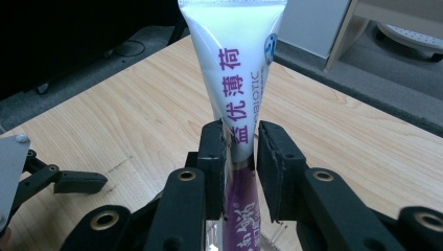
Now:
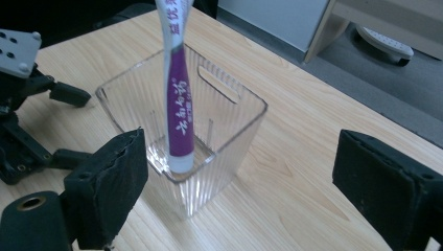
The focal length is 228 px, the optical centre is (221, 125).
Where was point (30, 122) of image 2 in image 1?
[33, 224]
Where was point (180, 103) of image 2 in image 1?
[244, 228]
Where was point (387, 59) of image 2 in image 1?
[416, 55]
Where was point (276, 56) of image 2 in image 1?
[326, 89]
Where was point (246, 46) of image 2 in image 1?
[286, 79]
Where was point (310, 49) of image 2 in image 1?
[332, 55]
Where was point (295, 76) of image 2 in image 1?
[357, 115]
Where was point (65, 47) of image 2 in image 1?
[73, 105]
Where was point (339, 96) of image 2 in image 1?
[423, 139]
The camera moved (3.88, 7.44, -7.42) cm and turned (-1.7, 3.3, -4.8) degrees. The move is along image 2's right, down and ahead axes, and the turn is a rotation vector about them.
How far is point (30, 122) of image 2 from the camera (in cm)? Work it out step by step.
In image 1: (33, 224)
Lens distortion: small
With the camera's turn undone = (33, 224) rotated by (1.7, -3.3, 4.8) degrees = (4, 204)
Parallax in y = 204 - 122 = 82 px
Pixels from centre = 204 - 125 = 79 px
Depth = (focal length * move down - pixels from centre * move ahead) / parallax = (228 * 7.44 - 79 * (-7.42)) / 82 = (1696.32 - (-586.18)) / 82 = 2282.5 / 82 = 27.8 cm
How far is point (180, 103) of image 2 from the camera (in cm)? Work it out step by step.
In image 1: (244, 228)
Lens distortion: small
With the camera's turn undone = (244, 228) rotated by (1.7, -3.3, 4.8) degrees = (222, 221)
Parallax in y = 221 - 103 = 118 px
Pixels from centre = 221 - 125 = 96 px
Depth = (focal length * move down - pixels from centre * move ahead) / parallax = (228 * 7.44 - 96 * (-7.42)) / 118 = (1696.32 - (-712.32)) / 118 = 2408.64 / 118 = 20.4 cm
